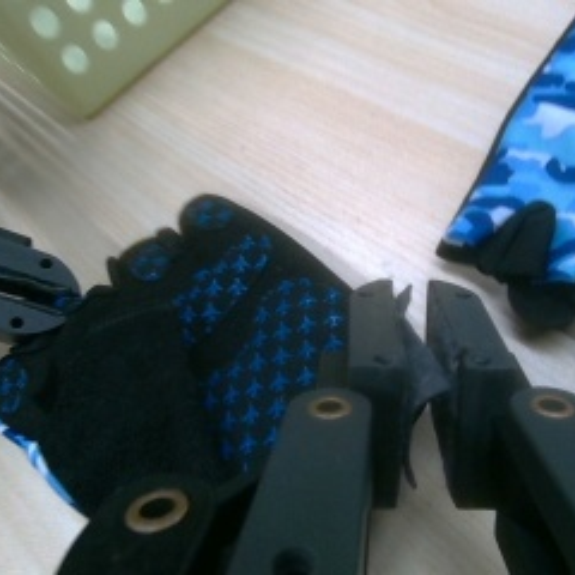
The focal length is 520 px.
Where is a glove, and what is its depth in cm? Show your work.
Location: (147, 391)
Edges: (55, 483), (306, 254)
Size in pixels = sqrt((306 - 55)^2 + (483 - 254)^2) = 340 px
True size: about 7.0 cm
Distance = focal length * true size / size in pixels = 520 * 7.0 / 340 = 10.7 cm
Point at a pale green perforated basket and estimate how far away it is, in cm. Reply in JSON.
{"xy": [85, 44], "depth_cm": 19.6}
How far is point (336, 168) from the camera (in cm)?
16.7
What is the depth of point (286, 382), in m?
0.100
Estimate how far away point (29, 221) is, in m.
0.193
